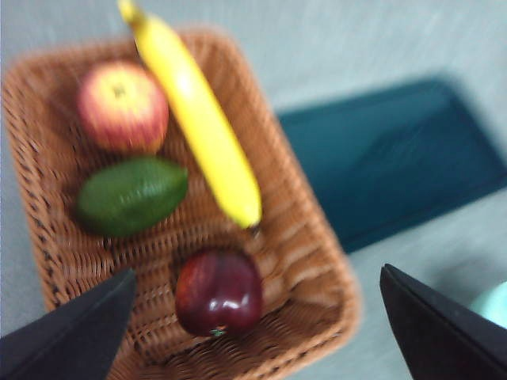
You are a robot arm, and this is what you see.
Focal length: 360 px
the banana seen at [199, 119] gripper-relative location (centimeters) = left 5.2, then up 2.0, then forward 20.1
Fingers up or down in cam image for the plum seen at [219, 290] = down
Gripper-view vertical move to the red-yellow apple seen at [123, 107] = up
remaining stroke from the gripper tips to the green fruit seen at [131, 196] (centimeters) = 13.8
TCP lateral offset to the plum seen at [219, 290] (centimeters) = left 2.8
tool tip to the brown wicker basket seen at [35, 206] (centimeters) = 19.9
